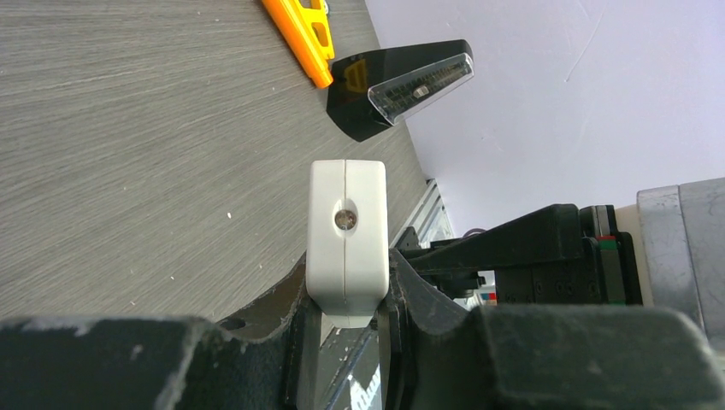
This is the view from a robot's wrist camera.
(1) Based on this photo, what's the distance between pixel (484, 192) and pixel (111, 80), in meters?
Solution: Looks like 0.716 meters.
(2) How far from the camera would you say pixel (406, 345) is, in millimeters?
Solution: 71 millimeters, roughly.
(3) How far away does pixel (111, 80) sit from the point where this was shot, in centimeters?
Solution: Close to 28.2 centimeters.
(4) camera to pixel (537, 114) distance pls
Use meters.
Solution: Its depth is about 0.712 meters.
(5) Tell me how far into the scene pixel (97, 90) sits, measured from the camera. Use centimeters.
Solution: 27.3 centimeters from the camera.
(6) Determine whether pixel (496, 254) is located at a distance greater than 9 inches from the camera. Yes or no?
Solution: No
